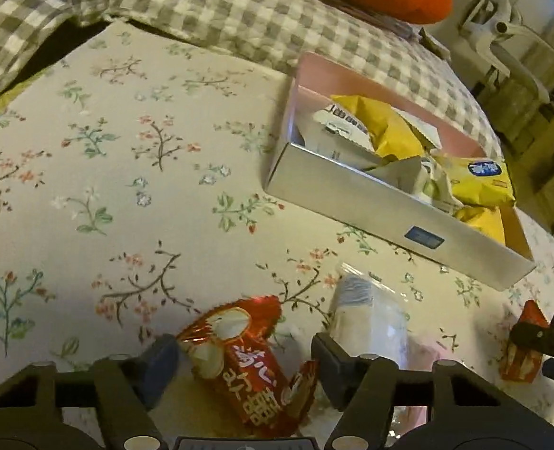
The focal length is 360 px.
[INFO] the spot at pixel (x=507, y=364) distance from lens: 22.7 centimetres.
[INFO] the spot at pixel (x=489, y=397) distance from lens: 7.0 centimetres.
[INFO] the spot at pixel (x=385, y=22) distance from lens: 48.7 centimetres.
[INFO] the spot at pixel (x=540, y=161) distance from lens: 183.9 centimetres.
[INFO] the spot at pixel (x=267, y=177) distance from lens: 26.1 centimetres.
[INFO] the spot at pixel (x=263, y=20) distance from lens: 35.5 centimetres.
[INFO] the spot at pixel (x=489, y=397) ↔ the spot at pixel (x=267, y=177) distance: 21.5 centimetres.
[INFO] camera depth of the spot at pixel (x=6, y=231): 15.1 centimetres.
